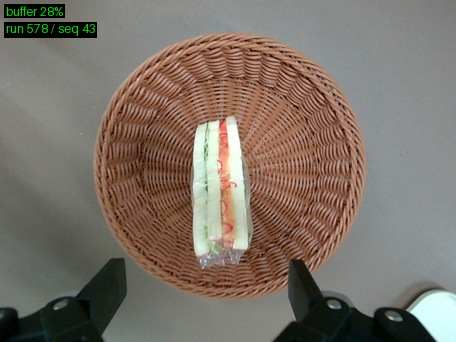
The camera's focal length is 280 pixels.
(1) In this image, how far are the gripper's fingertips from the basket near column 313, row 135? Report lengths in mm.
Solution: Close to 224mm.
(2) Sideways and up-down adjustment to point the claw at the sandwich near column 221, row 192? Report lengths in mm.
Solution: You'd go 5mm right and 21mm up.
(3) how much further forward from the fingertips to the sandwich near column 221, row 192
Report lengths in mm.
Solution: 96mm more.
